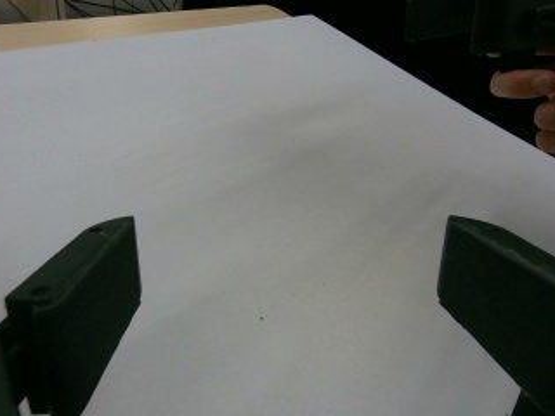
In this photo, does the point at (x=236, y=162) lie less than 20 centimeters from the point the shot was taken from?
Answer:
nope
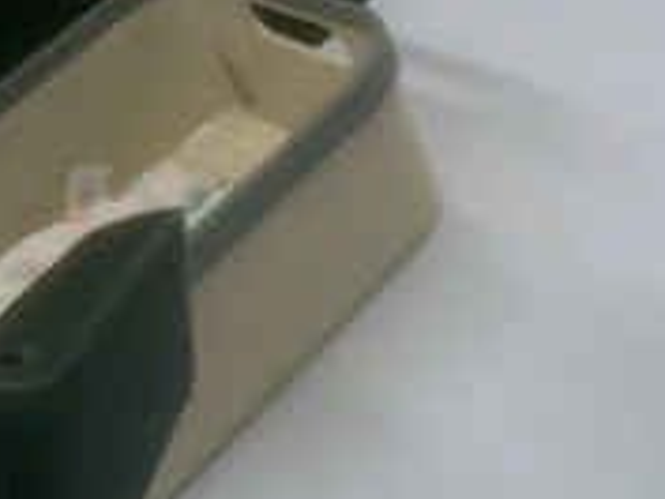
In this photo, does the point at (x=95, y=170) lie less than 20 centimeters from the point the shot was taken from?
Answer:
nope
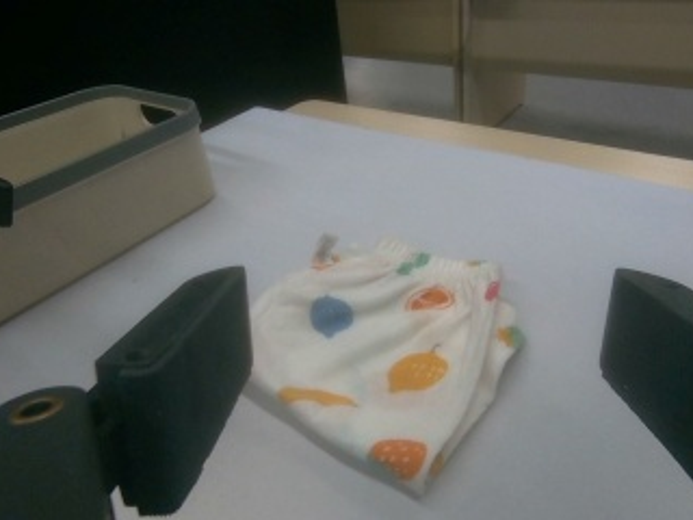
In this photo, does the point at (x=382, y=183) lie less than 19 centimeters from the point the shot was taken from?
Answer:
nope
